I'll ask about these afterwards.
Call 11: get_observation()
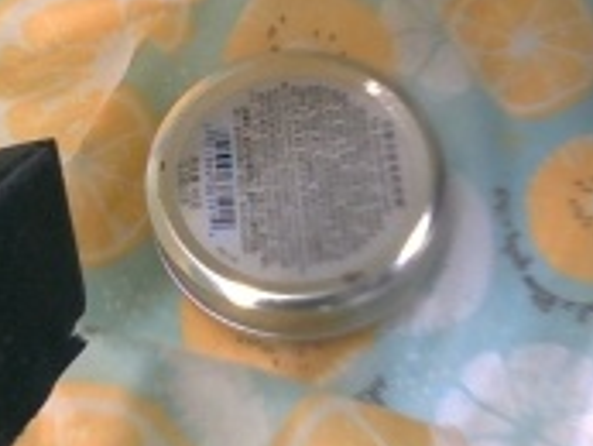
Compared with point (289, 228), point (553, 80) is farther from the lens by thirty-nine millimetres.
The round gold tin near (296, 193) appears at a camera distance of one hundred seventy-three millimetres.
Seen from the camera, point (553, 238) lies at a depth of one hundred eighty-seven millimetres.
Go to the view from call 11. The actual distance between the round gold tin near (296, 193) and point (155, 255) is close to forty-one millimetres.
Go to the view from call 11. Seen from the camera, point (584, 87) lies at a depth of two hundred seven millimetres.
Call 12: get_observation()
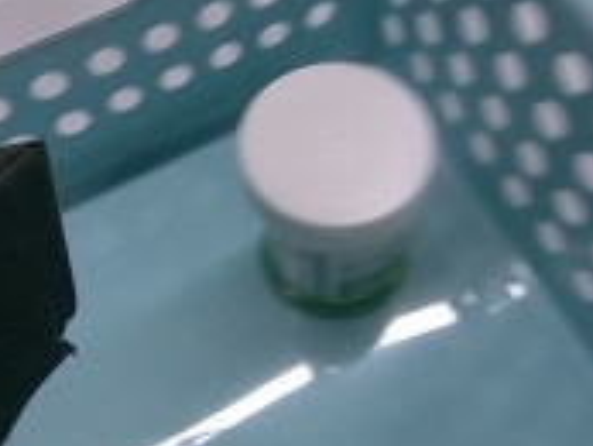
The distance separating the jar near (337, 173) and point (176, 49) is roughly seventy-two millimetres.
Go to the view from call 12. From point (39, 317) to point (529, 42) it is one hundred fifteen millimetres.
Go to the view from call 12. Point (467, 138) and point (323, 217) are sixty-six millimetres apart.
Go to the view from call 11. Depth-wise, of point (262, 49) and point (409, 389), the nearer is point (409, 389).
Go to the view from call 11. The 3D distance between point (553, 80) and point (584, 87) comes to nine millimetres.
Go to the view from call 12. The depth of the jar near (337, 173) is one hundred fifty millimetres.
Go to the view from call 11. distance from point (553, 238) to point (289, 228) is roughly seventy millimetres
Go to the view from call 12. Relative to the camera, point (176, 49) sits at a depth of one hundred ninety-nine millimetres.
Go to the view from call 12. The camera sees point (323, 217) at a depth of one hundred forty-six millimetres.
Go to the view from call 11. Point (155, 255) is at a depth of one hundred ninety millimetres.
